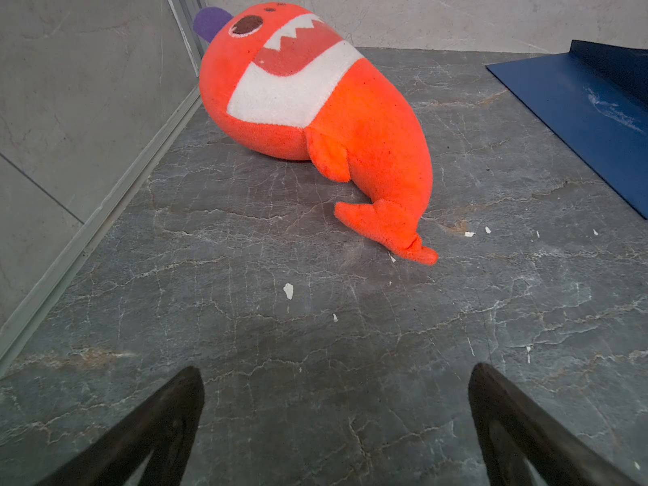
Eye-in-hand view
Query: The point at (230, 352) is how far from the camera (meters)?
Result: 0.159m, roughly.
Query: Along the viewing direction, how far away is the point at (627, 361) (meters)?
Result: Approximately 0.140m.
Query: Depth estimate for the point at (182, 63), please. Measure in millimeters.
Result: It's roughly 378mm from the lens.
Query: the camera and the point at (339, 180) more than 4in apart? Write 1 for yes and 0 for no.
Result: 1
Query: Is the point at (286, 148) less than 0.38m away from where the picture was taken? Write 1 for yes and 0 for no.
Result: 1
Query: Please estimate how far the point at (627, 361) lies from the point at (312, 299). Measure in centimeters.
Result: The distance is about 17.3cm.
